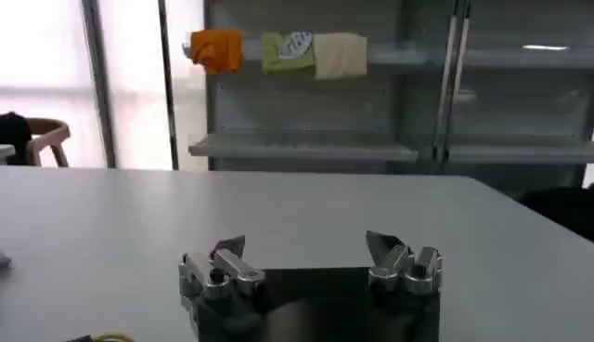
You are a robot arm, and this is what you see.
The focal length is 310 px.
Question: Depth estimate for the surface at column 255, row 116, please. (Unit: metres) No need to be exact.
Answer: 1.5

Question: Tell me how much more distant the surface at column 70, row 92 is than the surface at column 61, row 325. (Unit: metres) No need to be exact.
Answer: 1.5

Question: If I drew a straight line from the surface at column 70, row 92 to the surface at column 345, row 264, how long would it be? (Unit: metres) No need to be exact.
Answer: 2.1

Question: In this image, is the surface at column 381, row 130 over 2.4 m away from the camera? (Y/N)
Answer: N

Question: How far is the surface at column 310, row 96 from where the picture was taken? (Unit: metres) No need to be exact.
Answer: 1.5

